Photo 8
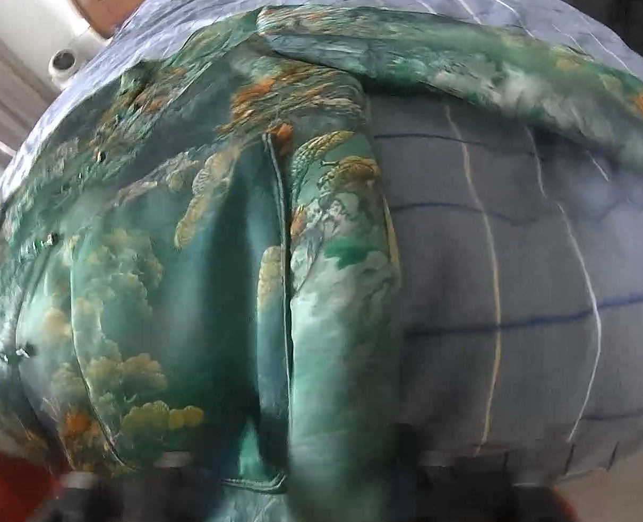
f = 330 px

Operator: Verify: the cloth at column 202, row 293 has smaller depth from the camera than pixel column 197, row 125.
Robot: yes
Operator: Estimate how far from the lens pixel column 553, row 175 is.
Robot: 138 millimeters
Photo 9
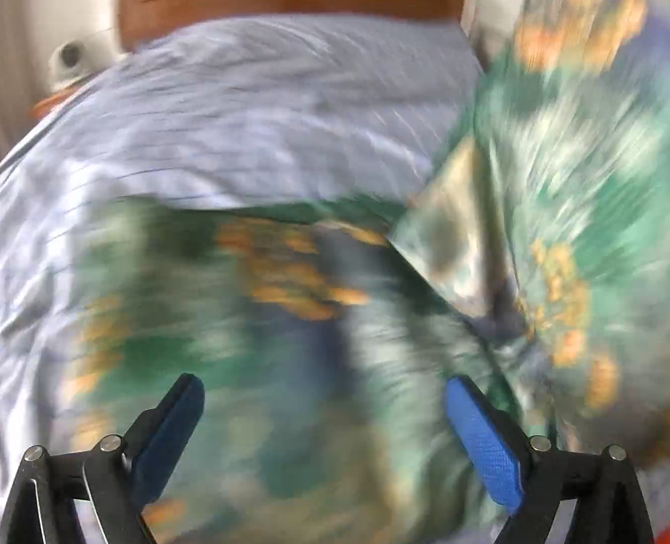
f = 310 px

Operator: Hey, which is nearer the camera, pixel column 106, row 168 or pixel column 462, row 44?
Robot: pixel column 106, row 168
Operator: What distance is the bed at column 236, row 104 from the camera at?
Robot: 505 millimeters
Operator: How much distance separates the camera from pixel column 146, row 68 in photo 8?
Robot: 353 millimeters
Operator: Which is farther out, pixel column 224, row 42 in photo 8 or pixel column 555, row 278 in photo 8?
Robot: pixel column 224, row 42 in photo 8
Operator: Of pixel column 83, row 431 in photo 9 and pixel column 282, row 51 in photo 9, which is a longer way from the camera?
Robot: pixel column 282, row 51 in photo 9
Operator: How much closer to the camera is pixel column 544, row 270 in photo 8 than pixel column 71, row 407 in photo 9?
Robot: 45 millimeters
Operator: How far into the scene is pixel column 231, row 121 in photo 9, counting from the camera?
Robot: 455 millimeters
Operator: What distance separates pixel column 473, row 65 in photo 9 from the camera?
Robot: 1106 millimeters
